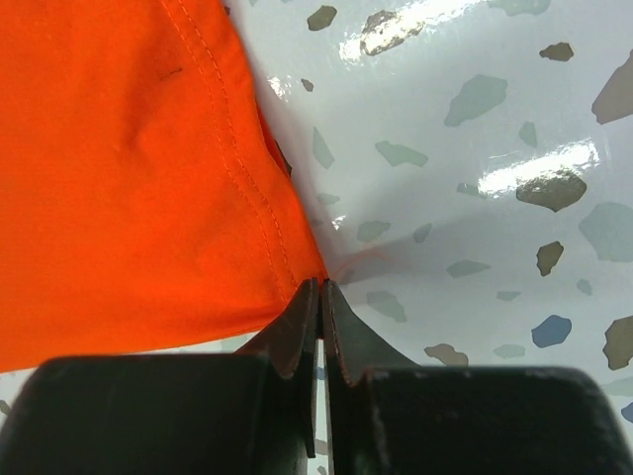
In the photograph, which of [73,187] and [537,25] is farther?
[73,187]

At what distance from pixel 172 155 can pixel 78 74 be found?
47 millimetres

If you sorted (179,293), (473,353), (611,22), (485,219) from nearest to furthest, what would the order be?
(611,22) → (485,219) → (473,353) → (179,293)

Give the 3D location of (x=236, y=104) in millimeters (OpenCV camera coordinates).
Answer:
(-32, -51, 142)

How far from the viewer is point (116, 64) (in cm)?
14.5

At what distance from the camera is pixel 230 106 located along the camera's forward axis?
0.143m

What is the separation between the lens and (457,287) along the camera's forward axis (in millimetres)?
152

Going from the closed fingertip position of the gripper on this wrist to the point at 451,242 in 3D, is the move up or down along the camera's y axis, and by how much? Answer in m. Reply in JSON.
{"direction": "up", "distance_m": 0.018}

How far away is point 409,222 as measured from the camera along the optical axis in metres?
0.147

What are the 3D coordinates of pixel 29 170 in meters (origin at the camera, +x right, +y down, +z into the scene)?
(-0.139, -0.034, 0.181)

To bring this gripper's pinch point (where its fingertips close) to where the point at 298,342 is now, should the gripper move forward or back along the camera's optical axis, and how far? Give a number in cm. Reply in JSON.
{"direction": "back", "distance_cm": 6.4}

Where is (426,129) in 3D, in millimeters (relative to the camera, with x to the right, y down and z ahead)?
(35, -39, 132)

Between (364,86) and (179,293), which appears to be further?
(179,293)

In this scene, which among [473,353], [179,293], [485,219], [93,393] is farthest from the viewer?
[179,293]

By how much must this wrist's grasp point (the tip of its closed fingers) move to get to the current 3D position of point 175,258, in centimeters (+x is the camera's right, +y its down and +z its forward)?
(-6.5, -1.1, 2.5)

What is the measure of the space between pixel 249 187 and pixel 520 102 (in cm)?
9.9

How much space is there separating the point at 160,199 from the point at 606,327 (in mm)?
182

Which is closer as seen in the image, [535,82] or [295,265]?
[535,82]

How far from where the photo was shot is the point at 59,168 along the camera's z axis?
175 millimetres

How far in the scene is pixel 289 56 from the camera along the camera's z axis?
0.443 ft

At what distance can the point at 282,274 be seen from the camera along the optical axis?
0.529 ft

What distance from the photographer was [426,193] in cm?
14.1

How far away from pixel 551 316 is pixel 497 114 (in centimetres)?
7.8

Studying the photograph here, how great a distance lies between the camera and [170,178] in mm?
160

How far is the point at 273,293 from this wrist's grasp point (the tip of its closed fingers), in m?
0.027

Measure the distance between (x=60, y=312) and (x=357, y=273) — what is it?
0.170 meters

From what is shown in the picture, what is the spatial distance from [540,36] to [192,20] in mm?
113
